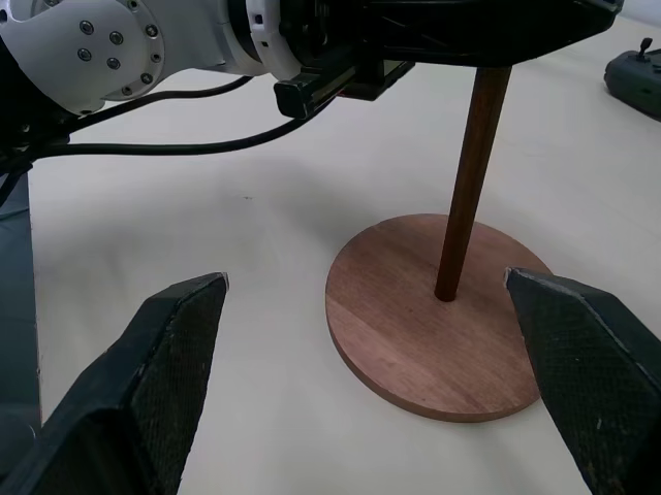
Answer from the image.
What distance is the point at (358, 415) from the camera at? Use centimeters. 20.5
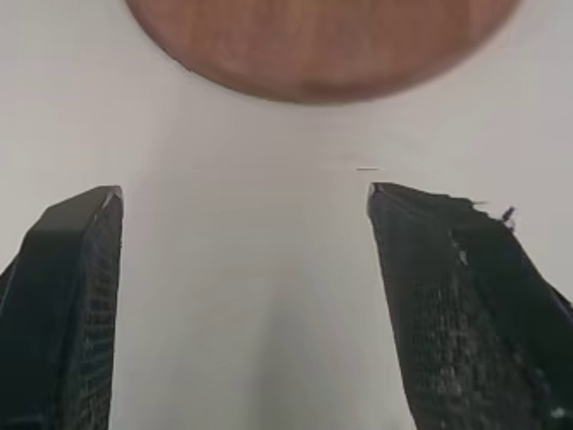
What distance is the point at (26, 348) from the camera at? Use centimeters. 6.4
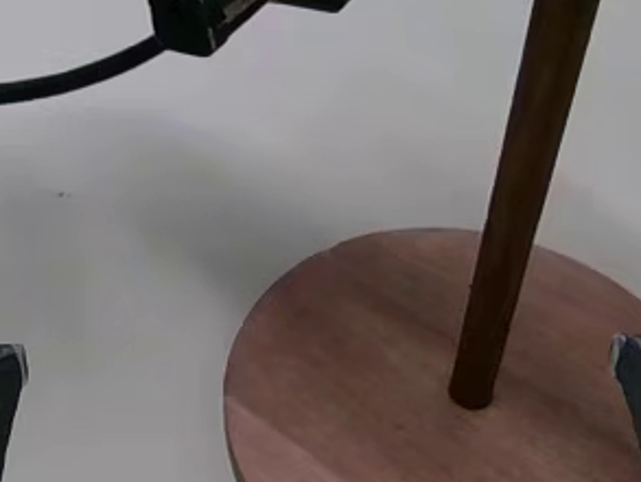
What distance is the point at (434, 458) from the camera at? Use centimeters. 23.4
